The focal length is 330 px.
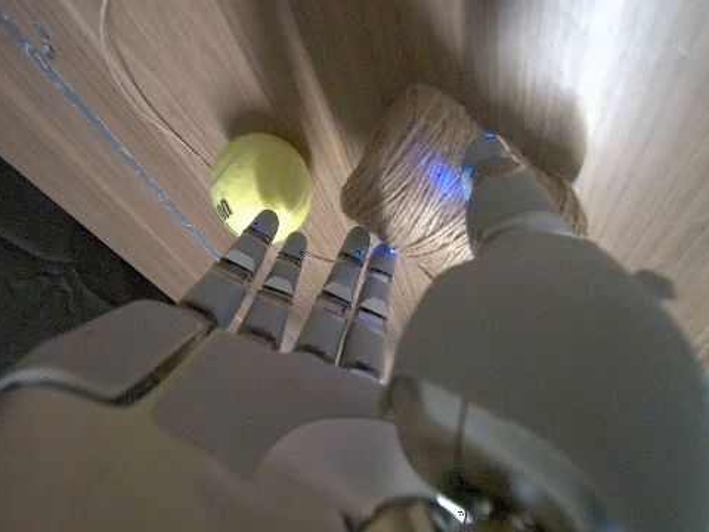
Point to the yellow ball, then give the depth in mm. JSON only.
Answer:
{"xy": [260, 176], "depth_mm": 192}

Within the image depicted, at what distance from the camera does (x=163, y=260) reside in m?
0.48

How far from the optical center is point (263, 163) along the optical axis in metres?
0.19

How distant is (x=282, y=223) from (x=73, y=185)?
370 mm

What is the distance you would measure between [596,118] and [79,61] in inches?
12.88

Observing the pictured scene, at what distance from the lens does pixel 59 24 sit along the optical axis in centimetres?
21.1

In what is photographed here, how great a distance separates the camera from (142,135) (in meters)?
0.27

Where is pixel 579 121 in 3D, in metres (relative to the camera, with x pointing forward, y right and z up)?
(0.162, 0.103, 0.061)

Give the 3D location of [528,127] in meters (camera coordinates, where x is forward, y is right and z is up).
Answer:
(0.171, 0.084, 0.062)

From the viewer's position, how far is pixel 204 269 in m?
0.45

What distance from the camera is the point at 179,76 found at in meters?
0.21

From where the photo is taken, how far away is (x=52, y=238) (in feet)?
1.47

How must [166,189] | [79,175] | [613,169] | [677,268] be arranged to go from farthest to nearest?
[79,175] → [166,189] → [677,268] → [613,169]

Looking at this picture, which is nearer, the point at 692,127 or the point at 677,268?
the point at 692,127

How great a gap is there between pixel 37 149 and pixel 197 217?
0.665 ft

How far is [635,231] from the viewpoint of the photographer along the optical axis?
19.6 cm

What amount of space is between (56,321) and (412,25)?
578 millimetres

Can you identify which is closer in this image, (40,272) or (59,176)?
(59,176)
